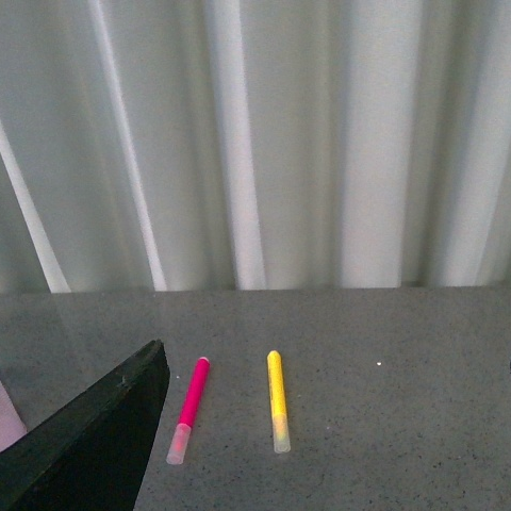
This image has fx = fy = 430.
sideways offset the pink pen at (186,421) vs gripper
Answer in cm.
Maybe 12.3 centimeters left.

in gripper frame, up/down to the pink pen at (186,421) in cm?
The pink pen at (186,421) is 28.5 centimeters down.

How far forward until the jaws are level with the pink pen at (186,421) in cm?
21.2 centimeters ahead.

